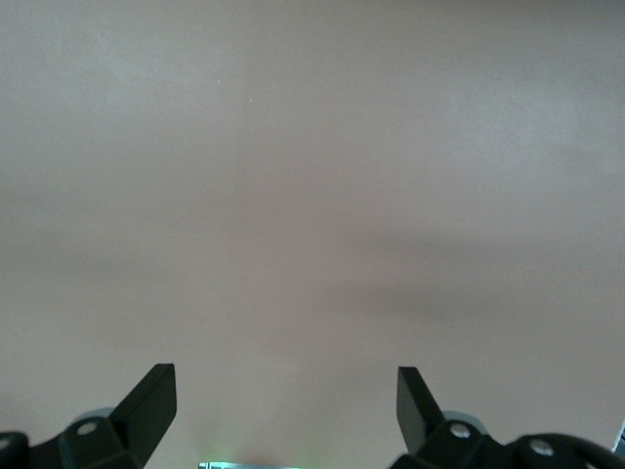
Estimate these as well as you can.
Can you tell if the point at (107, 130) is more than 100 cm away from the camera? Nope.
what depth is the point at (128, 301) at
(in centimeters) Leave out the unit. 58.5
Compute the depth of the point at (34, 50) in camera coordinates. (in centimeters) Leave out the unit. 49.1
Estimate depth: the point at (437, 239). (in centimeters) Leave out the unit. 58.8
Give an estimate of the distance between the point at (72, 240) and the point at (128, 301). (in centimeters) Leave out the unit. 12.1
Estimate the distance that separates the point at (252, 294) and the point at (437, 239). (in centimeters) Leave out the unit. 30.2
